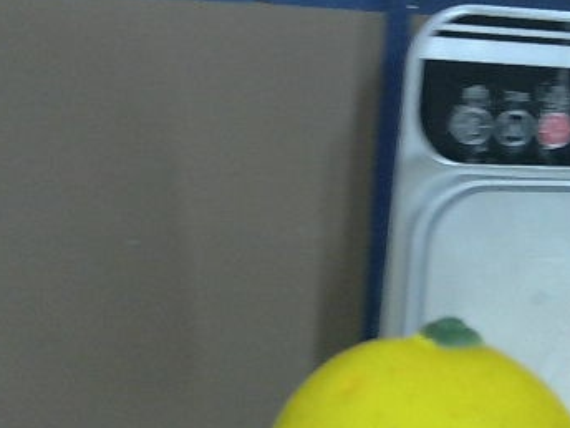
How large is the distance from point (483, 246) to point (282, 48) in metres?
0.094

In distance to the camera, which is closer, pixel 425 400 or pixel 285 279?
pixel 425 400

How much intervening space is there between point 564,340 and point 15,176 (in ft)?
0.613

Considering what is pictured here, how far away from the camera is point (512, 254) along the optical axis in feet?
0.812

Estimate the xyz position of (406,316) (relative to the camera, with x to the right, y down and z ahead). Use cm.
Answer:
(3.9, 3.3, 24.8)

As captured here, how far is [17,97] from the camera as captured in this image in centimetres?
25.4

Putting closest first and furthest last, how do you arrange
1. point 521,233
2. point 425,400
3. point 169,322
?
point 425,400, point 521,233, point 169,322

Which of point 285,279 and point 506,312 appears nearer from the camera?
point 506,312

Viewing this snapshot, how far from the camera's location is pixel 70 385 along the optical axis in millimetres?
271

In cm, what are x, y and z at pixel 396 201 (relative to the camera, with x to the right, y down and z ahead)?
(3.8, -0.4, 25.8)

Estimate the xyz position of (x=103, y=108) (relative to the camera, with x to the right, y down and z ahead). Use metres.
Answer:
(-0.058, -0.034, 0.257)

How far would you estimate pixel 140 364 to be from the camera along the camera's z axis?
271mm

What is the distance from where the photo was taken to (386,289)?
26.0 centimetres

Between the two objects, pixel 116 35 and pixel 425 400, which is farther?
pixel 116 35

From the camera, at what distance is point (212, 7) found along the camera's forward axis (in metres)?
0.254

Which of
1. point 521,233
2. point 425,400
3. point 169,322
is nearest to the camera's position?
point 425,400

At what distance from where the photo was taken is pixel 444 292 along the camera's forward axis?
0.247 m

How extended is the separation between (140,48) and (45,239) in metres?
0.069

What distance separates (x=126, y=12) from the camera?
0.827ft

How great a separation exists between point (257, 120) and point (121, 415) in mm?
109

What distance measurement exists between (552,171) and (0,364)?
192mm

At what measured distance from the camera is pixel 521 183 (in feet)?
0.807

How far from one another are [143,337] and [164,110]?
7.6cm
